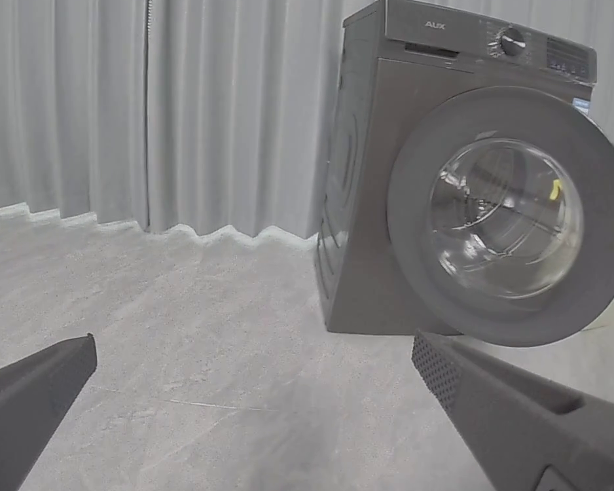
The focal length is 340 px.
camera-to-point (241, 196) distance = 128.0 cm
farther from camera (point (282, 227) vs point (83, 295)) = Point (282, 227)
viewer distance to point (40, 48) = 86.7 cm
point (318, 413) z distance from camera = 75.4 cm
3D distance between point (241, 196) and point (83, 295) = 66.7 cm
farthest of point (395, 336) and point (173, 214) = Point (173, 214)
point (395, 336) distance from point (40, 48) = 157.0 cm
point (282, 227)–point (318, 413) distance = 79.3 cm
